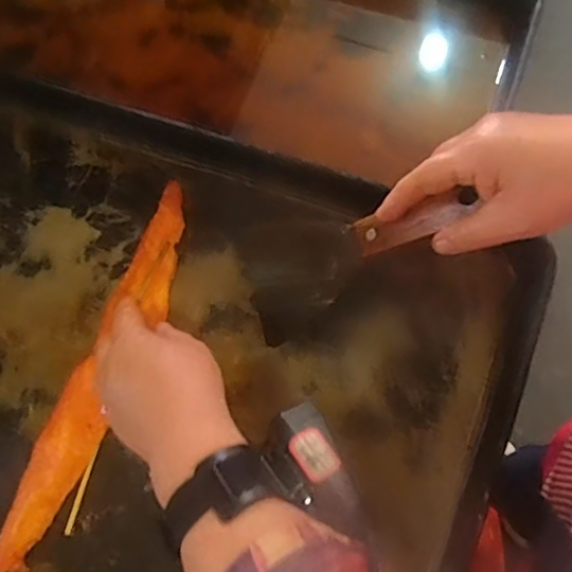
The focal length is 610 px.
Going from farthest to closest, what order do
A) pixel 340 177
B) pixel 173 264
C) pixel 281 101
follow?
1. pixel 281 101
2. pixel 173 264
3. pixel 340 177

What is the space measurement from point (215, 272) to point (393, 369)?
0.543ft

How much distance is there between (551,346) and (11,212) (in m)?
1.21

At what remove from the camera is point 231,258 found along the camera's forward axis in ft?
1.66

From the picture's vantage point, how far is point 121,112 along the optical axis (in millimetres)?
503

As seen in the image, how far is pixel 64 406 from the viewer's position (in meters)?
0.50

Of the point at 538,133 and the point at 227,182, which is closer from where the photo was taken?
the point at 538,133

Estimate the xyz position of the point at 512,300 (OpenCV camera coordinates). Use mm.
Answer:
(176, 11, 465)

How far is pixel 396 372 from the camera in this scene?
0.47m

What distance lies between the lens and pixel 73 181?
0.54 metres

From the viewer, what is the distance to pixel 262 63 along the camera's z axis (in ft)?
2.04

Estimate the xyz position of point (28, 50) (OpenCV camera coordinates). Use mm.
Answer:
(-277, -254, 660)

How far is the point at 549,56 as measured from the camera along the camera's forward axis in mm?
1442

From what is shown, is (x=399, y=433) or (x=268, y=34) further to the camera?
(x=268, y=34)

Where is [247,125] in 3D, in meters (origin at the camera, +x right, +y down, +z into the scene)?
(-0.039, -0.163, 0.613)

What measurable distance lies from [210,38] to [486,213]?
42.0cm

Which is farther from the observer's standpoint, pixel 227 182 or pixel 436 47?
pixel 436 47

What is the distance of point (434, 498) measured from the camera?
445mm

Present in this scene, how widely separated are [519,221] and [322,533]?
0.20m

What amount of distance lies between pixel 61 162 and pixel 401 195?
33.0 centimetres

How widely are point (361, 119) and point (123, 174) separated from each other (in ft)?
0.78

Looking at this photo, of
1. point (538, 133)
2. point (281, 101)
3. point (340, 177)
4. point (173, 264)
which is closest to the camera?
point (538, 133)

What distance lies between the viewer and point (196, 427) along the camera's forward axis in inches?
13.45
